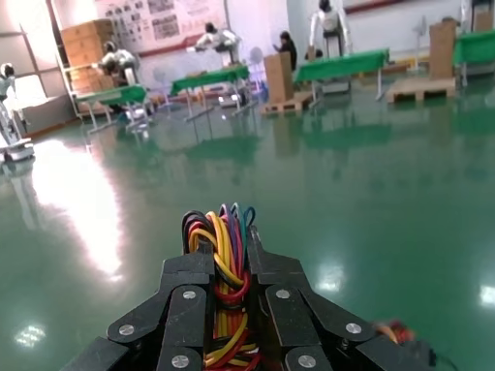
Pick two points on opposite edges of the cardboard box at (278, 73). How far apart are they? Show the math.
Actual size ~ 73.2 cm
Edge pixels: (276, 54), (282, 102)
Size in the image = sqrt((282 - 276)**2 + (102 - 54)**2) = 48 px
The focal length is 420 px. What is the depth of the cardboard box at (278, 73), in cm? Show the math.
Depth = focal length * actual size / size in the image = 420 * 73.2 / 48 = 640.5 cm
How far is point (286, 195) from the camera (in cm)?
362.9
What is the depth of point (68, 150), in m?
7.050
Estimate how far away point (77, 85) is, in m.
9.655
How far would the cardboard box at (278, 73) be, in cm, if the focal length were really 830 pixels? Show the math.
Depth = focal length * actual size / size in the image = 830 * 73.2 / 48 = 1265.8 cm
